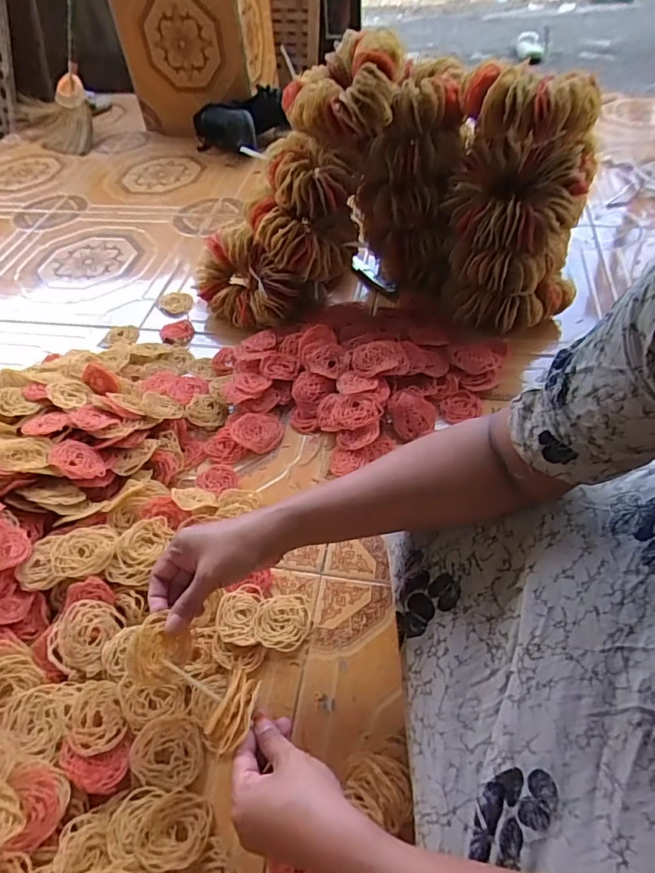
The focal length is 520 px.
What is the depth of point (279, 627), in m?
0.539
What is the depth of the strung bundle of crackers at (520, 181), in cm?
71.4
